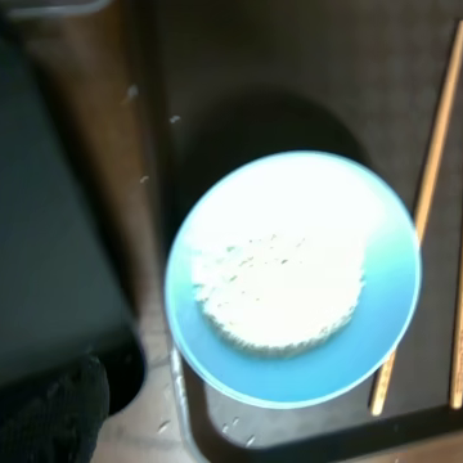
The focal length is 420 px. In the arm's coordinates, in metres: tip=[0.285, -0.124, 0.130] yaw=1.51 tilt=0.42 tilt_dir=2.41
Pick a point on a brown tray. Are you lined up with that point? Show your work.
Brown tray: pixel (277, 76)
Going straight down, the gripper lands at: (219, 266)
Error right in the image ≈ 0.032 m
Error up in the image ≈ 0.099 m
Image right, in the arm's axes = (cos(yaw), sin(yaw)) = (cos(1.51), sin(1.51)) = (0.061, 0.998)
Image up, in the arm's axes = (-sin(yaw), cos(yaw)) = (-0.998, 0.061)
Move = error right · image right + error up · image up = 0.032 · (0.061, 0.998) + 0.099 · (-0.998, 0.061) = (-0.097, 0.038) m
Target = tip + move = (0.285, -0.124) + (-0.097, 0.038) = (0.188, -0.086) m
Distance to move = √((-0.097)² + 0.038²) = 0.104 m
Lined up (within 0.02 m)? 0.104 ≥ 0.02, so no
